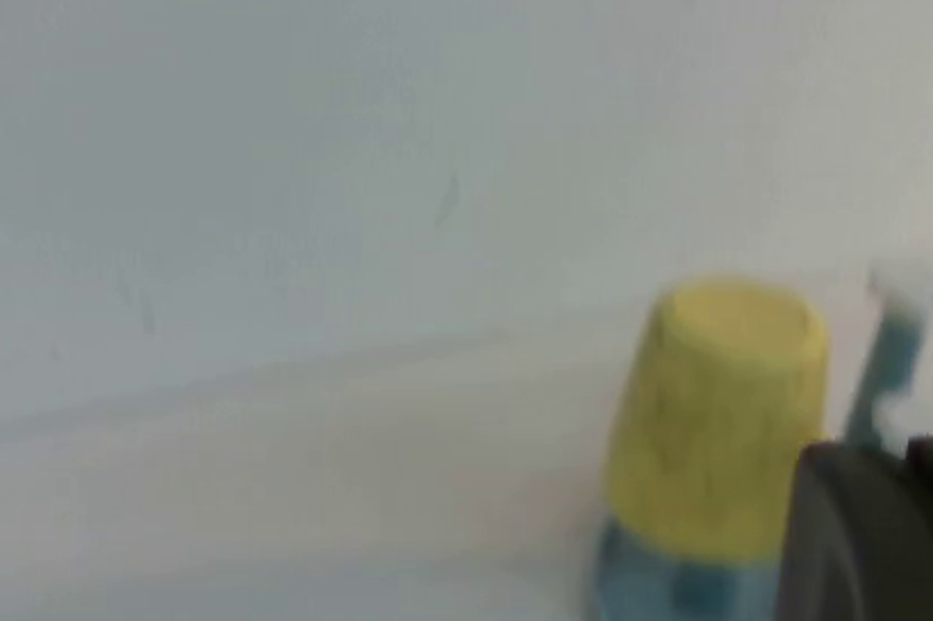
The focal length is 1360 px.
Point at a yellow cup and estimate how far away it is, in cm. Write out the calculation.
Position in the image: (717, 417)
Opposite edges: (676, 553), (765, 285)
Apparent span = √((765 − 676)² + (553 − 285)²) = 282 px
Actual span ≈ 10.0 cm
Depth = focal length × actual span ÷ apparent span = 1360 × 10.0 ÷ 282 = 48.2 cm
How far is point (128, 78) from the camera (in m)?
0.558
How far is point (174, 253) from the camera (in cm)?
60.7
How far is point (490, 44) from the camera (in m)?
0.610
